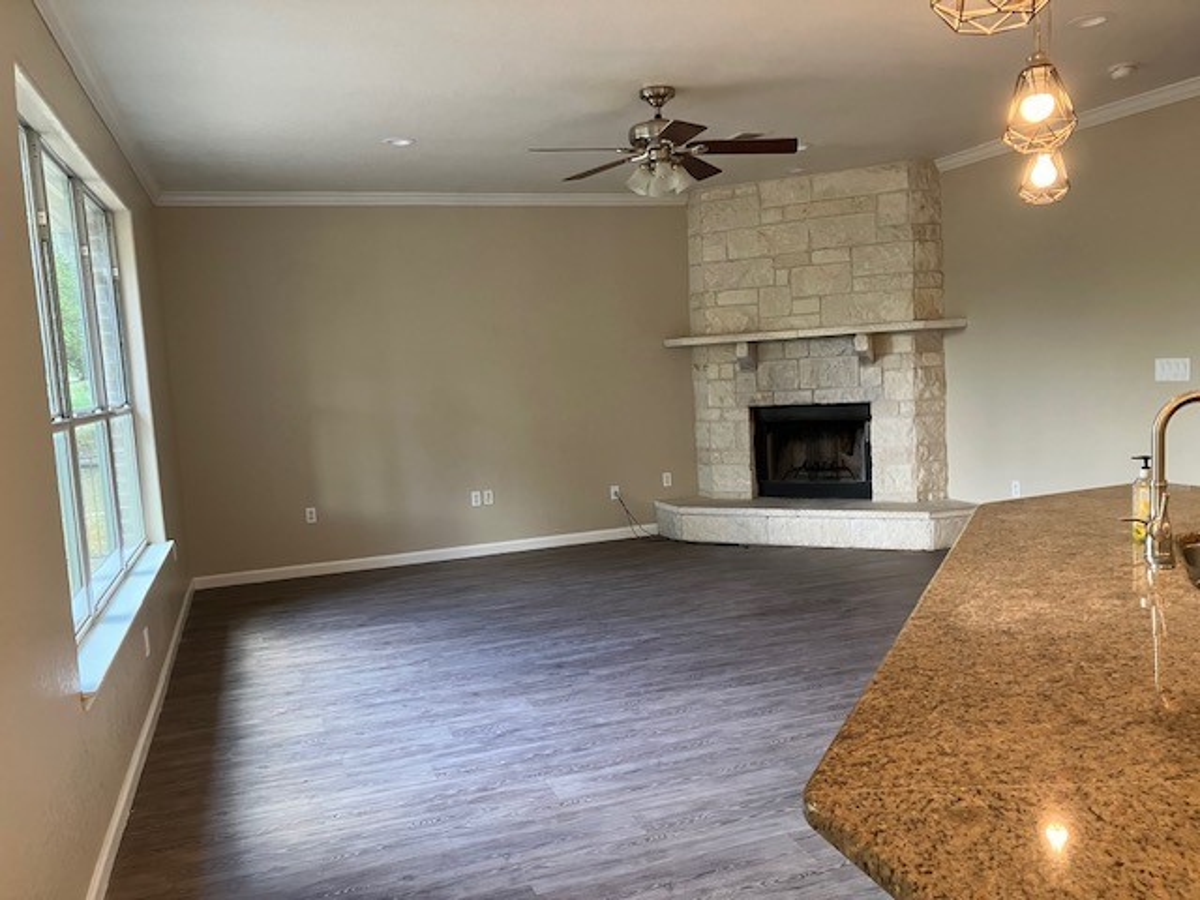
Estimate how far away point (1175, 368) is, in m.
5.02
